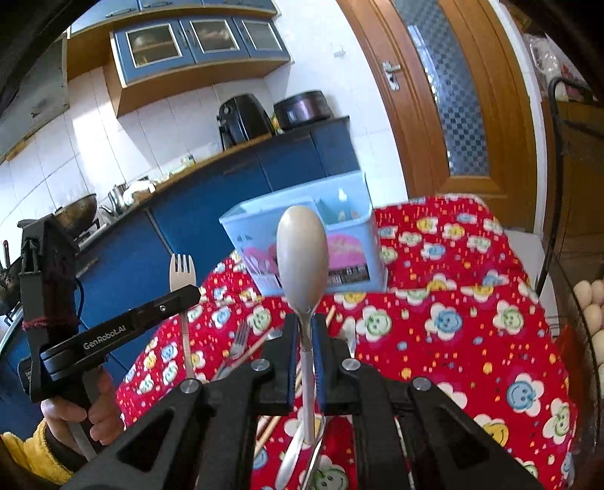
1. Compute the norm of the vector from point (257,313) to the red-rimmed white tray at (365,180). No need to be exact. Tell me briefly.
I don't see a red-rimmed white tray.
2. How far is the fork at (182,270) from where the picture was taken? No need to be exact. Tell me briefly.
Estimated at 20 cm.
3. Check which of point (417,435) and point (259,69) is farther from the camera. Tell me briefly.
Farther: point (259,69)
